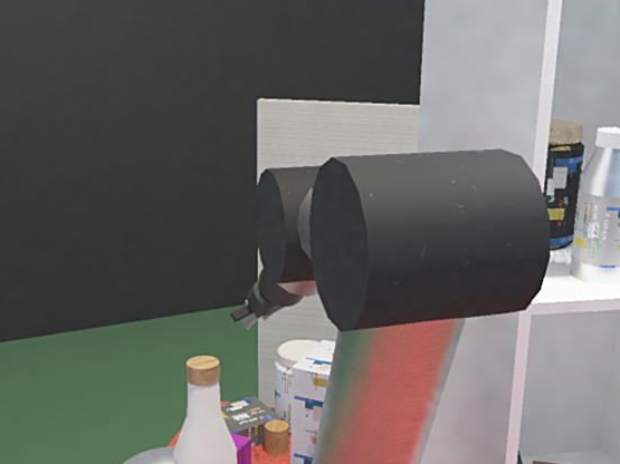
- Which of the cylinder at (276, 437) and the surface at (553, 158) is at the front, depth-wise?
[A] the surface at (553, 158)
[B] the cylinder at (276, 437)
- A
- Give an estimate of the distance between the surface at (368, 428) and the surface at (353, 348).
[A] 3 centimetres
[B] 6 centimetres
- B
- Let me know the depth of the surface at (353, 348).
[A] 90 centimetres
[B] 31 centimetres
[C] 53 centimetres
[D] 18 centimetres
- C
